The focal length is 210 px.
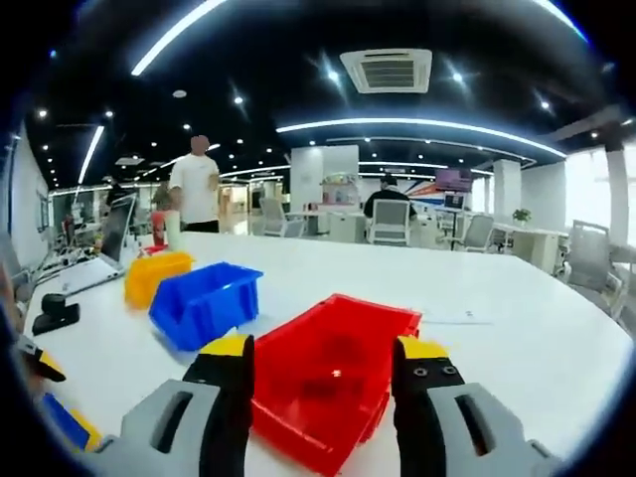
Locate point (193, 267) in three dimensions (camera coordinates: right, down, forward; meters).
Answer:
(-0.396, 0.085, 0.552)

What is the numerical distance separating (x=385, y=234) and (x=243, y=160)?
3.835 metres

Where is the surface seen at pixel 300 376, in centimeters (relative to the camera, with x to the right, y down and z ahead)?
(-2.3, 14.8, 19.2)

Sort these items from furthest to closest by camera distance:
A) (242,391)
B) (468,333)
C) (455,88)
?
(455,88), (468,333), (242,391)

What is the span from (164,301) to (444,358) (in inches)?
14.09

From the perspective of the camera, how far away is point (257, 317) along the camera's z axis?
0.328 m

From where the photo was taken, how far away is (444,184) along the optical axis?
2684mm

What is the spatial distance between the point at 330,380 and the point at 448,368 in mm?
173

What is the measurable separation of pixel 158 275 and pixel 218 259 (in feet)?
1.100

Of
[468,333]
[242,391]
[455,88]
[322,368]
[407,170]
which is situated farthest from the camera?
[407,170]

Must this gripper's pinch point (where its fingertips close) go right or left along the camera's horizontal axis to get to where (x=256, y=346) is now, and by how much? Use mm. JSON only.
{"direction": "left", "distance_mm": 64}

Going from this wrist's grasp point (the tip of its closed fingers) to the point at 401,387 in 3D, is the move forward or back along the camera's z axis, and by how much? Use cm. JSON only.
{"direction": "back", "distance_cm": 6.7}

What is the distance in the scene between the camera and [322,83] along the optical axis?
2.338 meters

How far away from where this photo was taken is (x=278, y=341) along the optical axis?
0.167m

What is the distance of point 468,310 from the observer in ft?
1.044

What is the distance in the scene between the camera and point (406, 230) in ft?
7.943

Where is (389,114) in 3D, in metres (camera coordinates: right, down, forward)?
(1.205, -2.259, 3.145)

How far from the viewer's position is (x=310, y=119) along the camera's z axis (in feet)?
11.612

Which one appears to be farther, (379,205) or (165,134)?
(165,134)

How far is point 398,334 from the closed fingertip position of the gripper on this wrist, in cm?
10.7

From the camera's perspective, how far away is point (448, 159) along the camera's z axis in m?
4.682

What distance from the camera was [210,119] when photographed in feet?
10.027

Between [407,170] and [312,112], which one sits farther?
[407,170]

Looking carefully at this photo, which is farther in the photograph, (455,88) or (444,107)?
(444,107)

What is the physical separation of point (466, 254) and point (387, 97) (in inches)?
116.85

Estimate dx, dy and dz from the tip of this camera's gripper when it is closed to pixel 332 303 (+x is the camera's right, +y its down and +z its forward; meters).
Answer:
(0.001, 0.018, 0.107)

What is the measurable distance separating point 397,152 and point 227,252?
17.088ft
